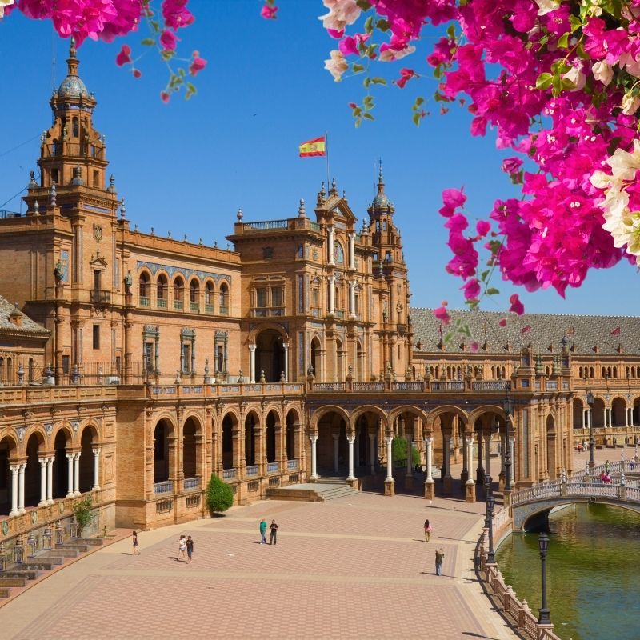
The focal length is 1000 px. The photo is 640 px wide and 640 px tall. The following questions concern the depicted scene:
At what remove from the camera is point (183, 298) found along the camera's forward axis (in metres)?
68.3

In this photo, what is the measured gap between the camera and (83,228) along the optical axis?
56812 mm

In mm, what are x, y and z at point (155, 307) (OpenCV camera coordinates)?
(-10578, -798, 64500)

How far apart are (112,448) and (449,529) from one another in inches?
734

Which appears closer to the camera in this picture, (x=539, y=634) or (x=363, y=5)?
(x=363, y=5)

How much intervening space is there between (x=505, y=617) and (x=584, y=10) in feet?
111

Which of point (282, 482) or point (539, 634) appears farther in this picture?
point (282, 482)

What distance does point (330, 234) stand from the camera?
75562 millimetres

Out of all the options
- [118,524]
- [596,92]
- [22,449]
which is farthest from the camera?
[118,524]

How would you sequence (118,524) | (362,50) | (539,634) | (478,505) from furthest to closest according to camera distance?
(478,505) > (118,524) > (539,634) > (362,50)

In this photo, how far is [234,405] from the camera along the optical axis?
6322cm

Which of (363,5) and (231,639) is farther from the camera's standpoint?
(231,639)

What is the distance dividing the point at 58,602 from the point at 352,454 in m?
33.7

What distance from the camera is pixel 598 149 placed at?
18.7 ft

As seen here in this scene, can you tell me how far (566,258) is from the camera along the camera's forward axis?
5.91 metres

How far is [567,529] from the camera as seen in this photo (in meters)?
60.9

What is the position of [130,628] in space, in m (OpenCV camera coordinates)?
(-6.48, 10.52, 34.19)

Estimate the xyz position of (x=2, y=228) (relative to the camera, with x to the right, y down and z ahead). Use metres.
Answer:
(-17.94, -5.18, 56.69)

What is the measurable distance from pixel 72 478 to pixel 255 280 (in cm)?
2799

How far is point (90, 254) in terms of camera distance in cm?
5750

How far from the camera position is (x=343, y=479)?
6950 centimetres

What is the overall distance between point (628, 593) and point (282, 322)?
35.9 m

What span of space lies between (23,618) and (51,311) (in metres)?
23.8
